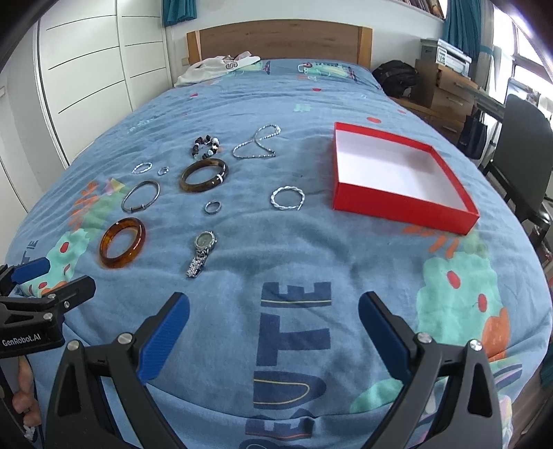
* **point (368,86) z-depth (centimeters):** 98.6
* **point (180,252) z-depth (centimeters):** 21.4
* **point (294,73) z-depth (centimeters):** 104.8
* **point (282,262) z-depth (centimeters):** 19.7
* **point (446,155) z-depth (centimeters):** 34.6
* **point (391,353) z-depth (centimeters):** 6.7
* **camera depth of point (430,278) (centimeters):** 17.0
